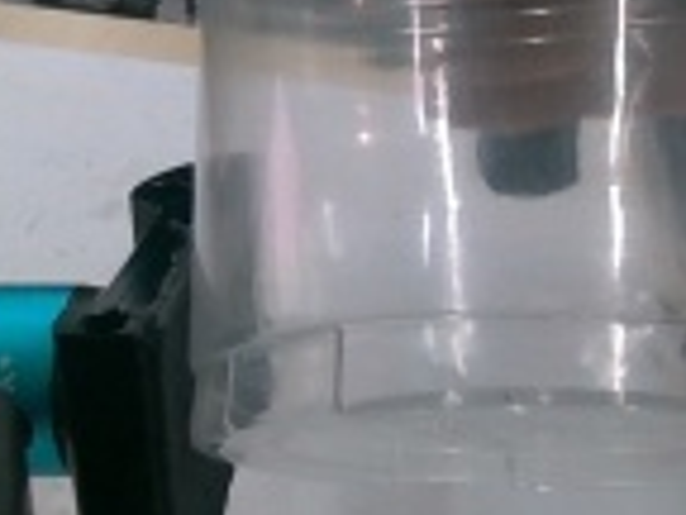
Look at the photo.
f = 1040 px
**Question:** Quick one: depth of the spot at pixel (259, 422)? [centimetres] Tell me briefly.
**Answer:** 8.0 centimeters or so.

**Question:** I need the depth offset of the spot at pixel (35, 102) relative to the spot at pixel (154, 503), please. [centimetres] Tell me briefly.
**Answer:** Something like 40.0 centimeters.

**Question:** Give the depth of the spot at pixel (326, 302) relative to the camera. [centimetres] Tell me briefly.
**Answer:** Close to 7.7 centimeters.

**Question:** Range to the spot at pixel (197, 460)? [centimetres] Tell me briefly.
**Answer:** 9.2 centimeters from the camera.

**Question:** Checking: how far is the spot at pixel (321, 264) from my camera right now? [centimetres] Tell me briefly.
**Answer:** It's about 7.7 centimeters away.

**Question:** Using depth, how far is the spot at pixel (197, 460) from the spot at pixel (259, 422)? [centimetres] Tell me briefly.
**Answer:** About 1.5 centimeters.

